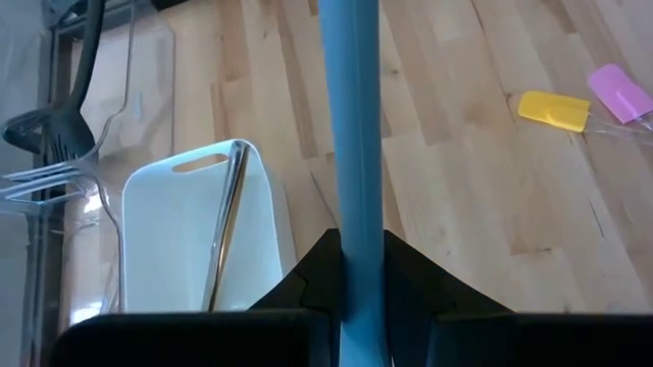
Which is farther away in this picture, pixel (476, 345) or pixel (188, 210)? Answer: Pixel (188, 210), by depth.
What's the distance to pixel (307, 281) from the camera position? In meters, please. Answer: It's 0.069 m away.
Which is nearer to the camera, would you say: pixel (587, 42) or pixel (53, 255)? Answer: Looks like pixel (587, 42).
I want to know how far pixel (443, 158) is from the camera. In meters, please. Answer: Roughly 0.332 m.
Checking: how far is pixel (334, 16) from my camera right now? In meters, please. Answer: About 0.063 m from the camera.
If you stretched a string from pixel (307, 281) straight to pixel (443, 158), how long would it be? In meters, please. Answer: Roughly 0.292 m.
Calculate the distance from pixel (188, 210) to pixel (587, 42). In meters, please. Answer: 0.452 m
